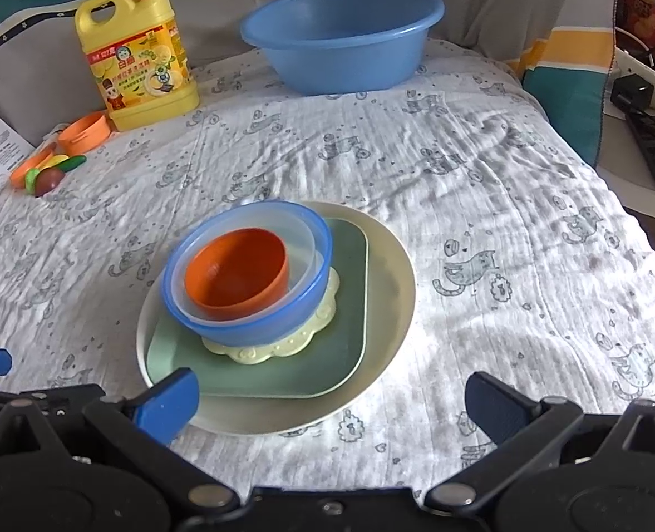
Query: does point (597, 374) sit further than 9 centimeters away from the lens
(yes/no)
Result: Yes.
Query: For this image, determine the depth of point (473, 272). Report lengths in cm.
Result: 26.4 centimeters.
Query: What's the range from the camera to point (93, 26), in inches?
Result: 18.2 inches.
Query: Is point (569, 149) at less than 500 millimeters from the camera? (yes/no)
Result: Yes.
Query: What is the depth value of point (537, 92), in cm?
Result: 49.4 centimeters.
